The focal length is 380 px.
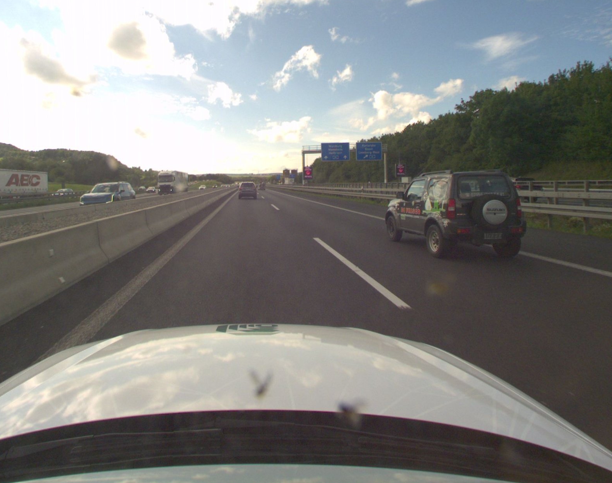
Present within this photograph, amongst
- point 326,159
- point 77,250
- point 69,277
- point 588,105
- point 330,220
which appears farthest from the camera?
point 326,159

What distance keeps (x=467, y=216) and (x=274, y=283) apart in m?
3.63

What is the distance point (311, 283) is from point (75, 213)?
885 cm

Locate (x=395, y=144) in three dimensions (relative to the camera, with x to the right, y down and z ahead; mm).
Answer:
(18113, -20355, 81287)

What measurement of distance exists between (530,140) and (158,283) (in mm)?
49395

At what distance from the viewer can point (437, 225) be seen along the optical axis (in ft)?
26.7

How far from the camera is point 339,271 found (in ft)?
22.4

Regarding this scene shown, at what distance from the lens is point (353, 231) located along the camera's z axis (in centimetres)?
1220

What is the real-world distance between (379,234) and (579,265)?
461 centimetres

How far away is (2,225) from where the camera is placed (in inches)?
290

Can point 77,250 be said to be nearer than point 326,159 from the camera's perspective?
Yes

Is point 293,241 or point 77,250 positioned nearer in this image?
point 77,250

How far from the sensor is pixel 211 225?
44.0 feet

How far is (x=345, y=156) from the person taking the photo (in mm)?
73856

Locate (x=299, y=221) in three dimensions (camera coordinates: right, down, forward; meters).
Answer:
(-0.35, -0.80, 15.17)

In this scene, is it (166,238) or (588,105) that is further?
(588,105)

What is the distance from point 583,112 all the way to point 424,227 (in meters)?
43.5

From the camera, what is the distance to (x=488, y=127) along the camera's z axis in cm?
4553

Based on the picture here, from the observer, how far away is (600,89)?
131ft

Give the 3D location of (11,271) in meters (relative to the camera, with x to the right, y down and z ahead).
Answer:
(-3.53, 0.39, 4.11)

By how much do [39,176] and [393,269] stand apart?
186ft

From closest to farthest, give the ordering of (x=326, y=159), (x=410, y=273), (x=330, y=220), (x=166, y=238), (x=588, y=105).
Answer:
(x=410, y=273) < (x=166, y=238) < (x=330, y=220) < (x=588, y=105) < (x=326, y=159)

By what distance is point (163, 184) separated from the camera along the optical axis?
186 ft
